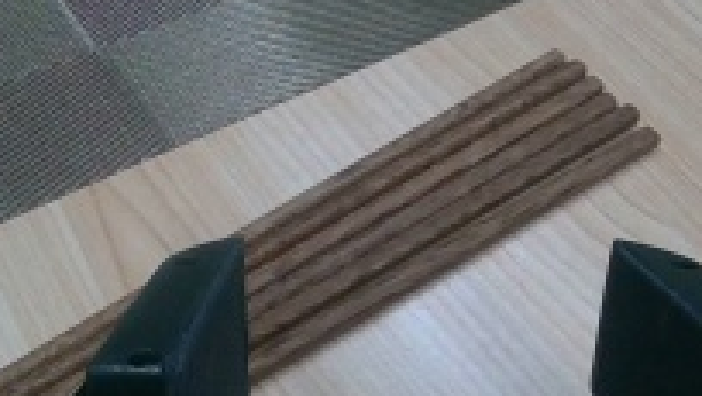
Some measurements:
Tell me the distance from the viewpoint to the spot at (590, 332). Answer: 19.3 centimeters.
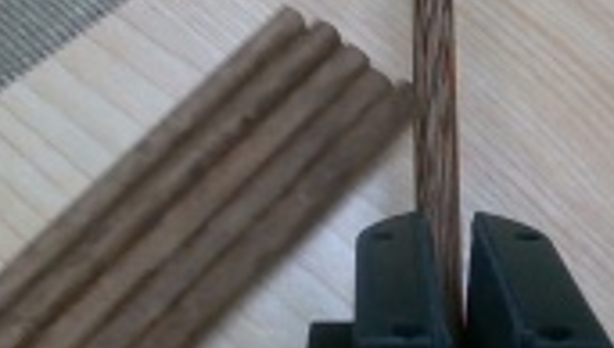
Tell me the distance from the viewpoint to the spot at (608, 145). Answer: 16.0 centimeters.
